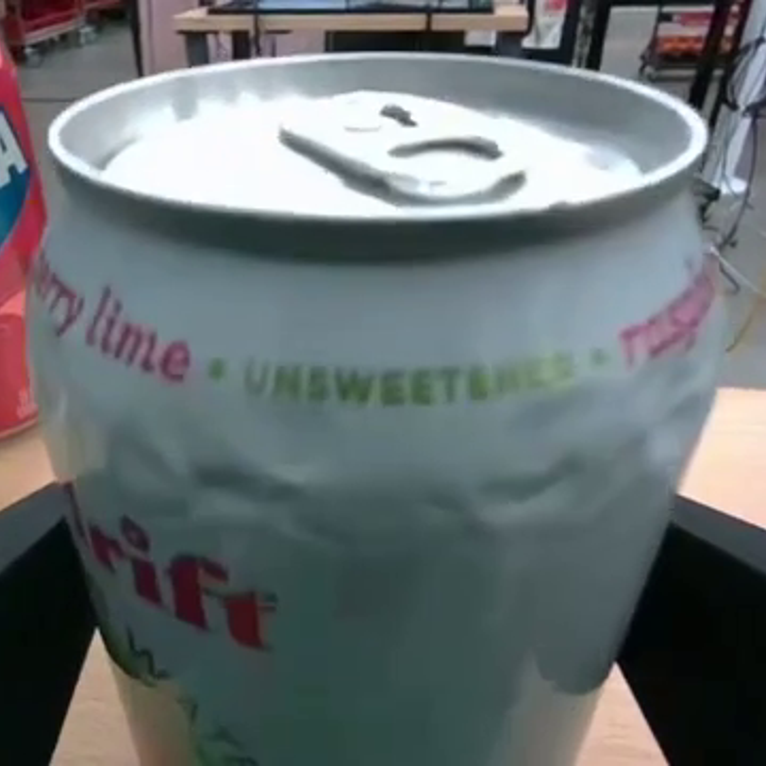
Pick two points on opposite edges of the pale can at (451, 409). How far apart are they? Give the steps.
Actual size ≈ 5.9 cm
Edges: (41, 409), (709, 409)
Apparent size = 709 - 41 = 668 px
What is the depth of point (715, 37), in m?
2.738
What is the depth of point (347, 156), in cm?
6.3
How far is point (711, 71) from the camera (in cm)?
281.0
